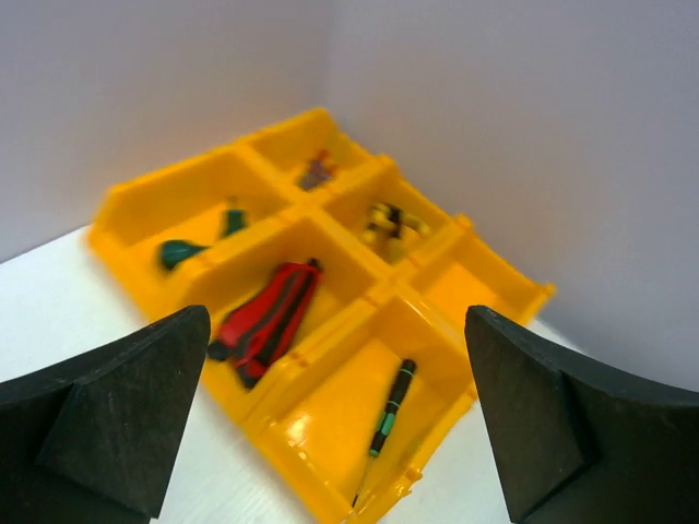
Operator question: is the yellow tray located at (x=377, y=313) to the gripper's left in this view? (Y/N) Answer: N.
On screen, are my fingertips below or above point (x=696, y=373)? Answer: Above.
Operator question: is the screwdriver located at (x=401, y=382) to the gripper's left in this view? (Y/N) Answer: N.
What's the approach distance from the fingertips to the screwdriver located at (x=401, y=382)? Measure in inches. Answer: 3.5
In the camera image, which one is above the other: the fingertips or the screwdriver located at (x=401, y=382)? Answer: The fingertips.
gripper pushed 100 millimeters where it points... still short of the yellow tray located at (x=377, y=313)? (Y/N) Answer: Y.
